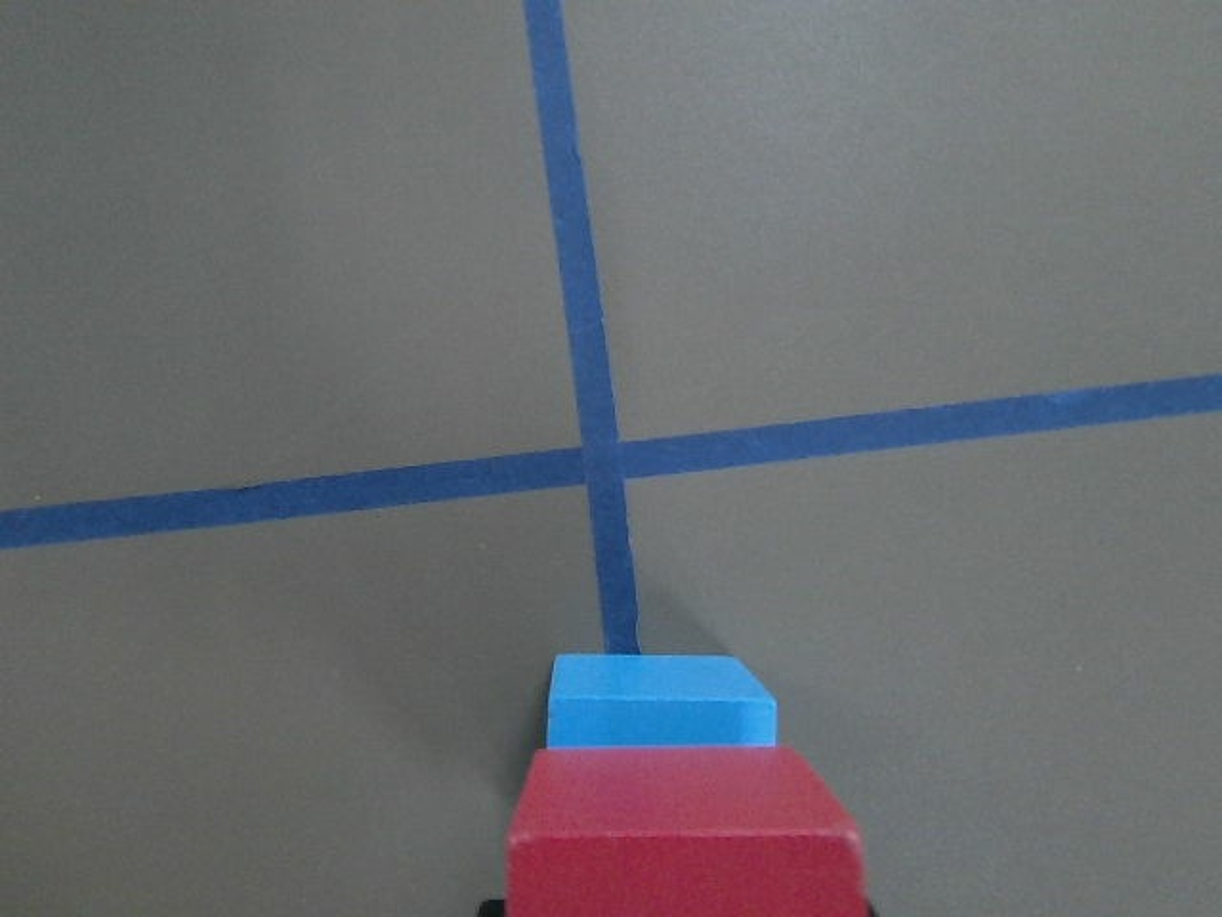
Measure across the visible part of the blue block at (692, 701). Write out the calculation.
Real size: about 4.7 cm
Opposite edges: (548, 701), (774, 701)
Size in the image = 774 - 548 = 226 px
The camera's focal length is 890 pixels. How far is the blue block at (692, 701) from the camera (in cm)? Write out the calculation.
Distance from the camera = focal length * real size / size in the image = 890 * 4.7 / 226 = 18.5 cm
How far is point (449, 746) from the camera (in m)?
0.233
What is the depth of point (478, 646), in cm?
23.4
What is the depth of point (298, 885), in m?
0.232
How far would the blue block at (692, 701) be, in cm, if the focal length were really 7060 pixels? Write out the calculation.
Distance from the camera = focal length * real size / size in the image = 7060 * 4.7 / 226 = 146.8 cm
